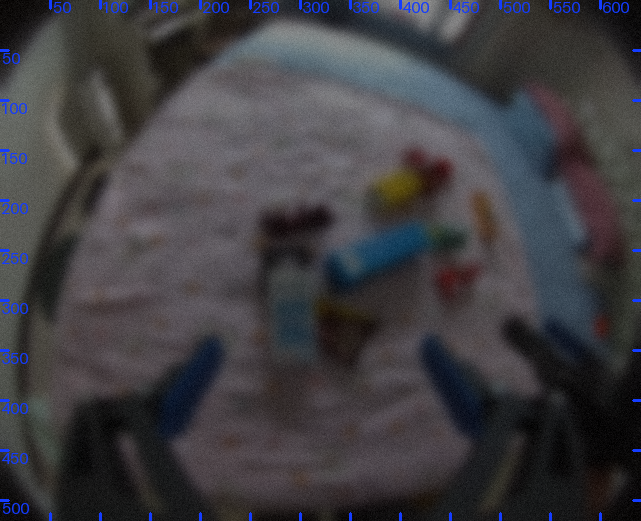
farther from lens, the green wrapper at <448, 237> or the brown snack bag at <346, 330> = green wrapper
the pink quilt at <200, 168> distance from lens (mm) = 376
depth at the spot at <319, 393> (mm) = 295
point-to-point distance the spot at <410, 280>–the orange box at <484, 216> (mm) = 273
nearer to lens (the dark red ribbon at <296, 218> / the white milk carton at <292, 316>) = white milk carton
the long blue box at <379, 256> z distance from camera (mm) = 338
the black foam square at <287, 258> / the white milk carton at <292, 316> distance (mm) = 99
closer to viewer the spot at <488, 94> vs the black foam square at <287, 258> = black foam square at <287, 258>
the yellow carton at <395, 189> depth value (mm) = 415
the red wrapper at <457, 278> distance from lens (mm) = 396
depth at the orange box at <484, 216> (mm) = 463
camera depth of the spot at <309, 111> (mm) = 502
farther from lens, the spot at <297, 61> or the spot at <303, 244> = spot at <297, 61>
